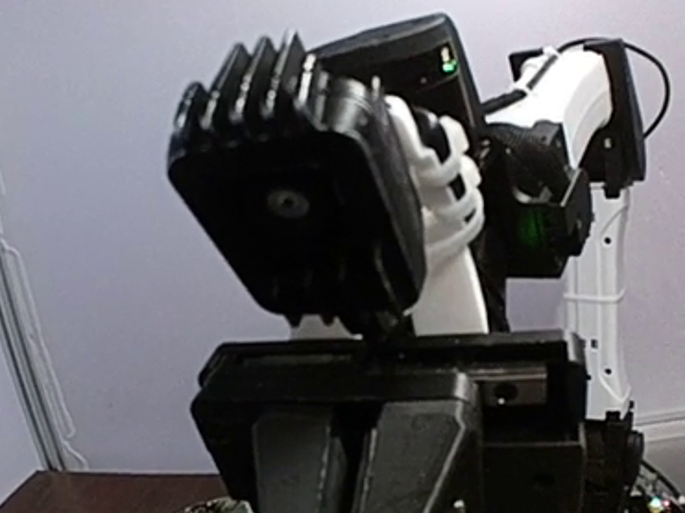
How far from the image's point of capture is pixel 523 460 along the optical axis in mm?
151

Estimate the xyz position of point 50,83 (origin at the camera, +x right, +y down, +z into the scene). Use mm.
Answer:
(-397, -244, 770)

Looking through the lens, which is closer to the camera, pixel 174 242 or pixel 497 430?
pixel 497 430

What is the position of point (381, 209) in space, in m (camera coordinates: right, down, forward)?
(0.007, -0.008, 0.106)

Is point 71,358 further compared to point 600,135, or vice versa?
point 71,358

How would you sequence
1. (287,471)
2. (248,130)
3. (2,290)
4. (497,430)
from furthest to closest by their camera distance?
(2,290)
(497,430)
(287,471)
(248,130)

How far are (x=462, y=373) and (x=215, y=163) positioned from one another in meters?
0.077

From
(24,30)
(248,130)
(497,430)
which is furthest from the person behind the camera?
(24,30)

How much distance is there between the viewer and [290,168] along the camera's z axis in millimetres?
100

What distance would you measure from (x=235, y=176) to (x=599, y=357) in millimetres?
453

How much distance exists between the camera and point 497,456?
15.3 cm

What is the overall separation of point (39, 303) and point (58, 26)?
408mm

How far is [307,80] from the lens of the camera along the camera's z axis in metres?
0.097

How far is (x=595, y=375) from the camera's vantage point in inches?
19.02

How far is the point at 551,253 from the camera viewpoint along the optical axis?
25.6 centimetres

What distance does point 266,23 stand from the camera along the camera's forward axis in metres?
0.706

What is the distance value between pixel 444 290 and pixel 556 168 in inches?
5.03

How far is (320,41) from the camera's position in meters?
0.702

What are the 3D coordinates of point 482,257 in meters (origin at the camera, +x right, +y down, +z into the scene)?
(0.051, 0.000, 0.224)

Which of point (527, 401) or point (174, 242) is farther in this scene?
point (174, 242)

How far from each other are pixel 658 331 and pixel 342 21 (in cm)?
53.6

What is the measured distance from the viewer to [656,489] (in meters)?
0.586

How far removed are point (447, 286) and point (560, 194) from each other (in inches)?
4.75
